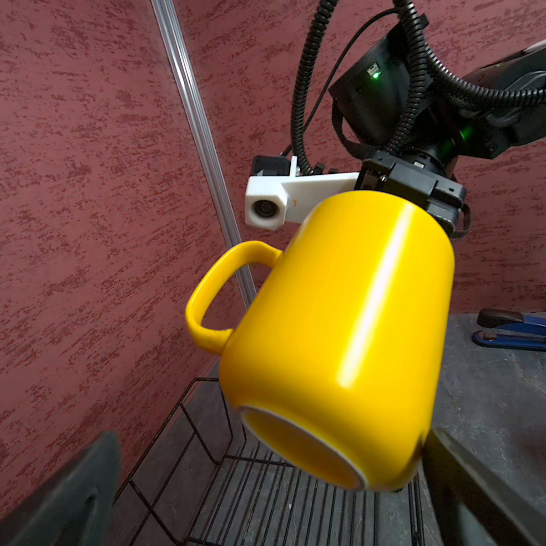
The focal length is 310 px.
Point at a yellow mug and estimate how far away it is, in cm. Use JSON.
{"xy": [332, 351], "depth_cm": 9.4}
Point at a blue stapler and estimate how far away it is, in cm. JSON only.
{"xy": [538, 334], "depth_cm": 52.8}
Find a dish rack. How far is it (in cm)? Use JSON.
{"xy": [211, 490], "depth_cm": 46.4}
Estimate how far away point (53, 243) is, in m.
0.451
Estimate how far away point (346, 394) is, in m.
0.089
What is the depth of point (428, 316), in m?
0.112
